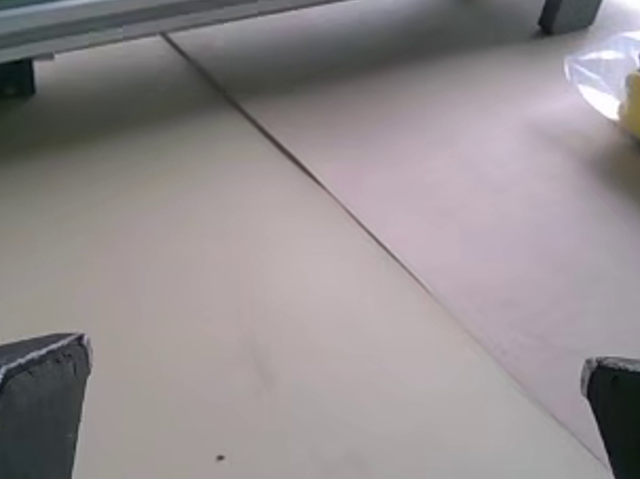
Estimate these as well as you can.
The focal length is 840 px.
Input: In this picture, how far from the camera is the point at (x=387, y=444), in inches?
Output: About 11.1 inches.
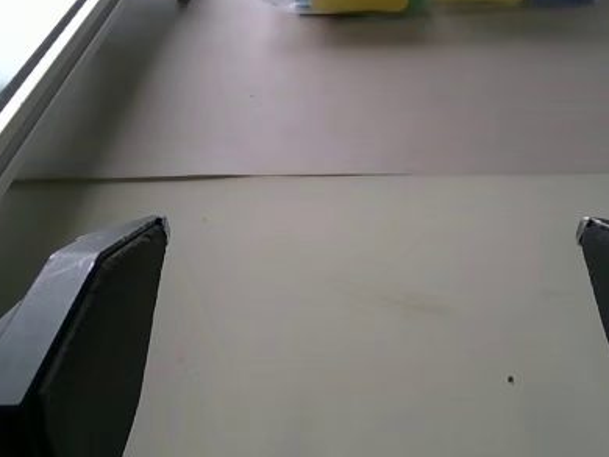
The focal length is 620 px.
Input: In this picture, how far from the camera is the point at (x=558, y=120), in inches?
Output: About 12.7 inches.
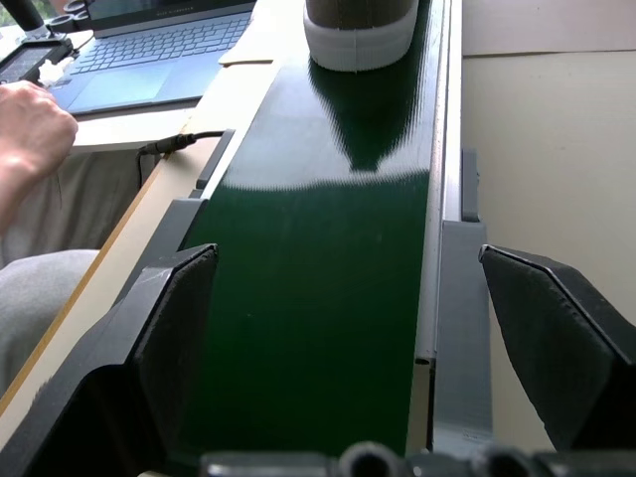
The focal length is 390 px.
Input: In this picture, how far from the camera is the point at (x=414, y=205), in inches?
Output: About 5.4 inches.
